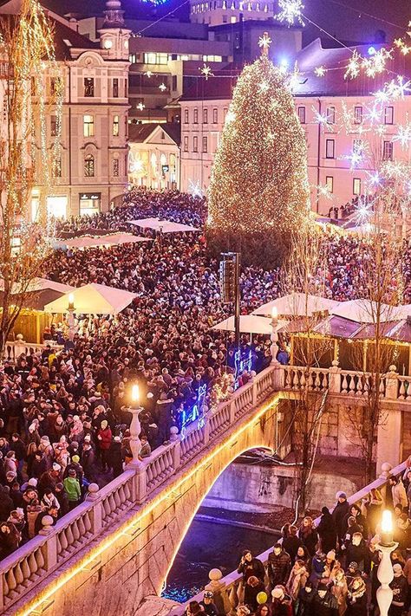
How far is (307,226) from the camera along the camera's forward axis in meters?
45.3

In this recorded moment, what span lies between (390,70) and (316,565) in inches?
2266

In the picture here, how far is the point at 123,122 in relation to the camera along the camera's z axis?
78.8 metres

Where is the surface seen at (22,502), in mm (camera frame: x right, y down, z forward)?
(-2829, 3011, 17000)

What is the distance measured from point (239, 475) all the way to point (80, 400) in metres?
10.2

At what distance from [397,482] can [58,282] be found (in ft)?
69.3

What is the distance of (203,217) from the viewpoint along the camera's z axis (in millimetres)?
61969

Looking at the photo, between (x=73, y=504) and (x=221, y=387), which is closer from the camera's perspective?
(x=73, y=504)

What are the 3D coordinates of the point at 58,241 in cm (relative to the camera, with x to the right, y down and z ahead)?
(-677, -308, 5053)

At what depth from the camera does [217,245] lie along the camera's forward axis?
1795 inches

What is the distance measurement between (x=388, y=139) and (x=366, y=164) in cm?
205

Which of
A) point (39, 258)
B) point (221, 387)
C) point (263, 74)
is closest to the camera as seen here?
point (221, 387)

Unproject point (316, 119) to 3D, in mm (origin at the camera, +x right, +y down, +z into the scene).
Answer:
(7592, -12922, 75312)

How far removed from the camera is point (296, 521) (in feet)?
91.4

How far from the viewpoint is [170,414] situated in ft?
73.9

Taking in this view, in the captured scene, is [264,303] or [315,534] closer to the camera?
[315,534]

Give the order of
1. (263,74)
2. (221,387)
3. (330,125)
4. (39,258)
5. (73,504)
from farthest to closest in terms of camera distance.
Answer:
1. (330,125)
2. (263,74)
3. (39,258)
4. (221,387)
5. (73,504)

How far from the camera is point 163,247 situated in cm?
4631

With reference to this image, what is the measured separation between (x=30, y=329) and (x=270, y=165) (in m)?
15.1

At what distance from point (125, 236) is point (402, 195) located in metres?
14.7

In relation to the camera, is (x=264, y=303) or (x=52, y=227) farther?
(x=52, y=227)

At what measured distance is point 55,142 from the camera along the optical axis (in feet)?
238

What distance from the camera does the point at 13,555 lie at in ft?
50.8
